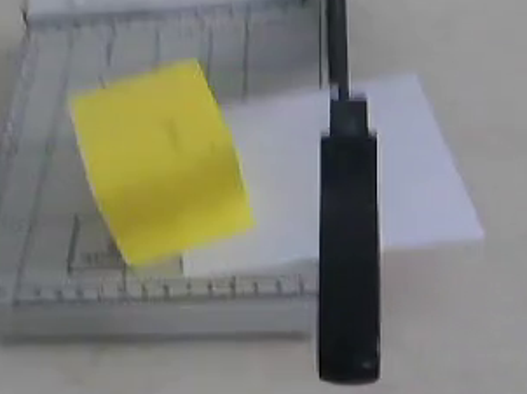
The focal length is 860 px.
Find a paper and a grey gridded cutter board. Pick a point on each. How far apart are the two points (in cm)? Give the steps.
Paper: at (159, 156), depth ≈ 34.3 cm
Grey gridded cutter board: at (44, 272), depth ≈ 39.3 cm
Difference across the image ≈ 7.4 cm
Depth difference = 39.3 - 34.3 = 5.0 cm
Distance = √(difference across the image² + depth difference²) = √(7.4² + 5.0²) = 8.9 cm
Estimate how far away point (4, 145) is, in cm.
44.3
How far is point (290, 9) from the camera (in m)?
0.47
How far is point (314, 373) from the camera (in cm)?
38.6
